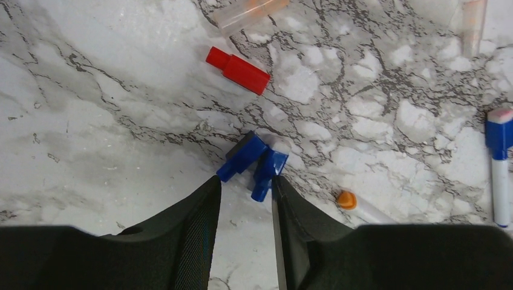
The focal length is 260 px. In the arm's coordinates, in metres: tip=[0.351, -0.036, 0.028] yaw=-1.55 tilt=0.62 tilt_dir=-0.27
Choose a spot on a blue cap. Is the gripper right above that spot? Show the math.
Blue cap: at (499, 122)
Where the gripper would land: (241, 170)
Gap right in the image: about 0.180 m
Gap up in the image: about 0.026 m
Image right, in the arm's axes = (cos(yaw), sin(yaw)) = (cos(-1.55), sin(-1.55)) = (0.021, -1.000)
Image up, in the arm's axes = (-sin(yaw), cos(yaw)) = (1.000, 0.021)
Move = gap right * image right + gap up * image up = 0.180 * (0.021, -1.000) + 0.026 * (1.000, 0.021) = (0.030, -0.179) m
Target = tip + move = (0.351, -0.036) + (0.030, -0.179) = (0.381, -0.215) m
Length of the move = sqrt(0.030^2 + (-0.179)^2) = 0.181 m
Lined up (within 0.02 m)? 0.181 >= 0.02, so no
